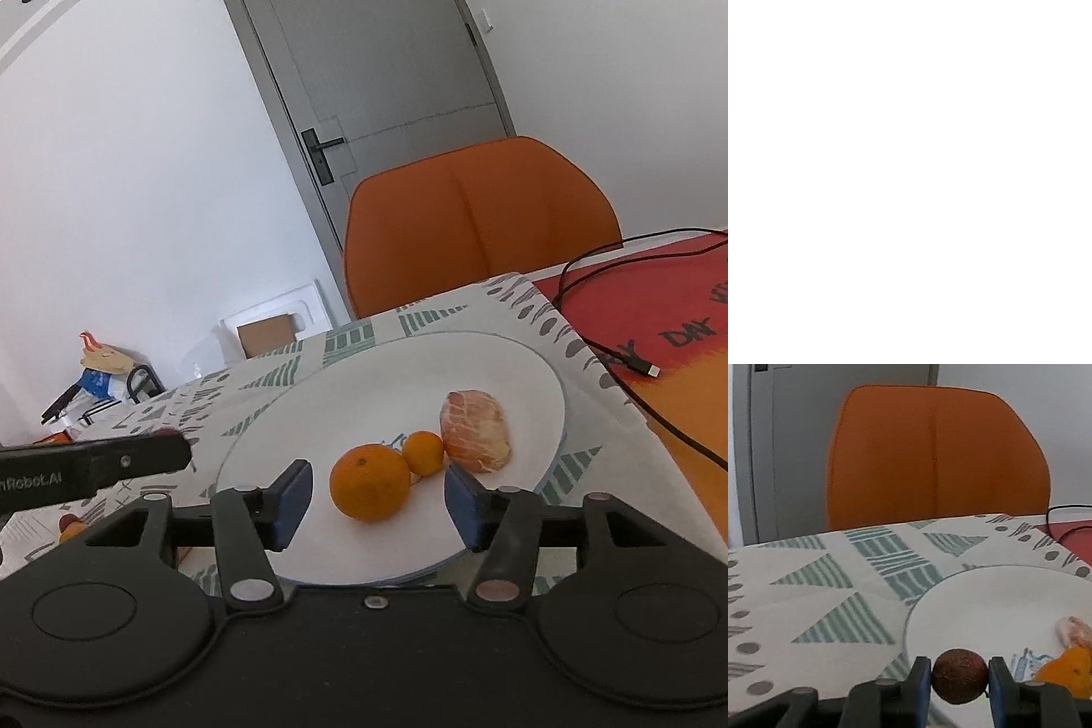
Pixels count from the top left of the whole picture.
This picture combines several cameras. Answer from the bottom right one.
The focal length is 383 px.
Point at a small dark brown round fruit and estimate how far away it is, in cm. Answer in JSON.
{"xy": [960, 676], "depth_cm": 13.6}
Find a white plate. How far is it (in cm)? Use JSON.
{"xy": [997, 597], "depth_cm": 32.4}
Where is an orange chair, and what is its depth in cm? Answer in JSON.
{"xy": [935, 459], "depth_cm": 73.7}
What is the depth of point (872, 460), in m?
0.622
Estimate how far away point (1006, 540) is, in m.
0.474
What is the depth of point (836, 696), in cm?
23.3
